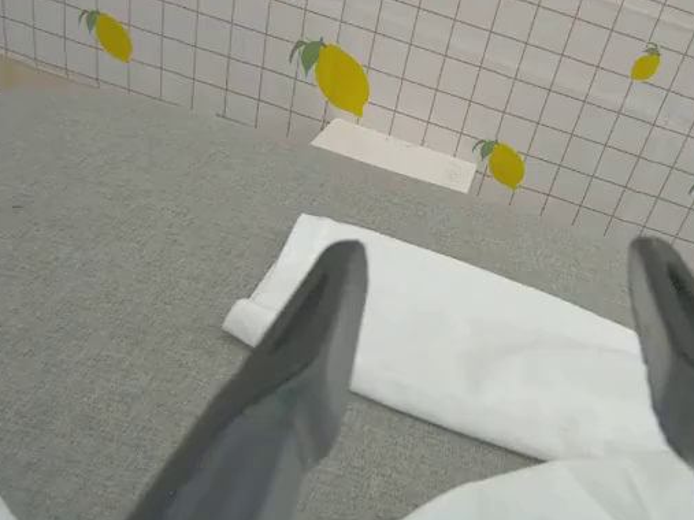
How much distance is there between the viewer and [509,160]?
0.941 meters

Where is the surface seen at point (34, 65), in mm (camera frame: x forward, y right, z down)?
(1091, -470, -300)

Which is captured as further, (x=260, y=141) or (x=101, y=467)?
(x=260, y=141)

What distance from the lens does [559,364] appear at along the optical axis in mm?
296

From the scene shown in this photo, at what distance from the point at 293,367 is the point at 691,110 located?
0.886m

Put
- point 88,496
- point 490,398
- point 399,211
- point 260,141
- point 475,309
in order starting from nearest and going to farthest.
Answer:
1. point 88,496
2. point 490,398
3. point 475,309
4. point 399,211
5. point 260,141

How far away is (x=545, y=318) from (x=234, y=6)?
0.769 metres

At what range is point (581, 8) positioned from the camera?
800mm

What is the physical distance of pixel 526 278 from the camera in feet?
1.197

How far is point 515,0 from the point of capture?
82.1cm

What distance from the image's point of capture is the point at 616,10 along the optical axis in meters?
0.786

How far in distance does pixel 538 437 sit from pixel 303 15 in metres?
0.783

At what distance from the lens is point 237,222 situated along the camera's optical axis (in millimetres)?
361

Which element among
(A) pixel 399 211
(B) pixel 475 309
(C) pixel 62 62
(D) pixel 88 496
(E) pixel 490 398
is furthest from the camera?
(C) pixel 62 62

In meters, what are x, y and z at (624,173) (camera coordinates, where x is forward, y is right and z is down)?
(0.894, 0.389, -0.123)

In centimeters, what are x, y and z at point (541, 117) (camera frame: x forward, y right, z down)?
(89.1, 26.6, -20.0)

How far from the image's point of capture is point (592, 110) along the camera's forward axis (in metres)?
0.863

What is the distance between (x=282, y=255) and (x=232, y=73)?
0.734 meters

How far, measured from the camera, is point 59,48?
41.98 inches

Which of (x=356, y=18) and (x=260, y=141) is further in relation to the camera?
(x=356, y=18)

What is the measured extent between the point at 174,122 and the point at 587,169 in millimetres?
640

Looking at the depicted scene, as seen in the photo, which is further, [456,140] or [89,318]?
[456,140]

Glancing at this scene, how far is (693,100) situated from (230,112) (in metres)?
0.658
